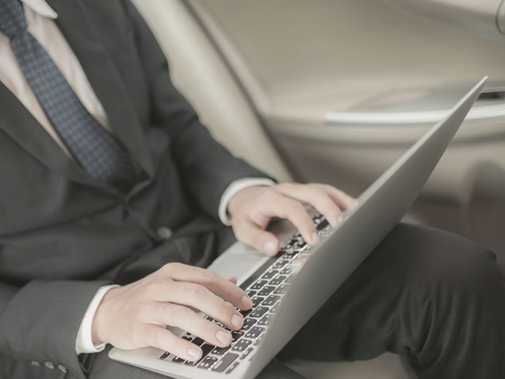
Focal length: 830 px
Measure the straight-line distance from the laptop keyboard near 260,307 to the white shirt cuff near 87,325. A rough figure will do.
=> 19 centimetres
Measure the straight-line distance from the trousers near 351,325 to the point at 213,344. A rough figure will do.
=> 21 centimetres
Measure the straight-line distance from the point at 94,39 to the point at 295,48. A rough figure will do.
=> 41 centimetres
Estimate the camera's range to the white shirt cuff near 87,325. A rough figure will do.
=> 88 centimetres
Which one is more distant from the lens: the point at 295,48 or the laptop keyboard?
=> the point at 295,48
